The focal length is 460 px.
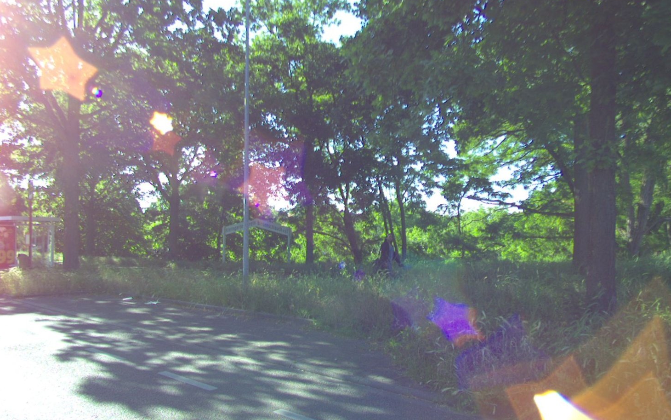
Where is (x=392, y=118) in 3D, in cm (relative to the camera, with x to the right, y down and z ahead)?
(65, -103, 546)

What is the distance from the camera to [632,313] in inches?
214

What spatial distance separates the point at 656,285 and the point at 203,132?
1082 centimetres

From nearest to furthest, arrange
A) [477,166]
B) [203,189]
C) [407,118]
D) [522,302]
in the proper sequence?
[407,118] < [522,302] < [203,189] < [477,166]

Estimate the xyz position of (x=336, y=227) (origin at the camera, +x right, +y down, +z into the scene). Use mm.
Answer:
(40, 1046, 28291)

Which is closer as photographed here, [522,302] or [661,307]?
[522,302]

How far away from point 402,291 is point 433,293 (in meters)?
0.53

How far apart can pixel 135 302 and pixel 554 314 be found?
9346 millimetres

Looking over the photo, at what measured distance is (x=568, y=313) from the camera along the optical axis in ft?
19.6

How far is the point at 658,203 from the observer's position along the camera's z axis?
33.9m

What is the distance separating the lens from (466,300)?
20.8 feet

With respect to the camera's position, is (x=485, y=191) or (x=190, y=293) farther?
(x=485, y=191)

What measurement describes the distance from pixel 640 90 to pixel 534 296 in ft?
9.13

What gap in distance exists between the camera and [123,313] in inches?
379

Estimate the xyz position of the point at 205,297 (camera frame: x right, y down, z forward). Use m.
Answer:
(-3.07, 2.01, 10.57)

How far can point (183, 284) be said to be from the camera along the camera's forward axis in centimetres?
1175

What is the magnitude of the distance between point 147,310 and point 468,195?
18.6 metres

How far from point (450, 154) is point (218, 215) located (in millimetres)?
13155

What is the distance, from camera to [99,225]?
3410cm

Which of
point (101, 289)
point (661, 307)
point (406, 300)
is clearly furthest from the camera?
point (101, 289)

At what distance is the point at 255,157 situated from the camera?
28163 mm

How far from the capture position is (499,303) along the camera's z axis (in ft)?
18.6

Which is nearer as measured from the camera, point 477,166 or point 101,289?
point 101,289
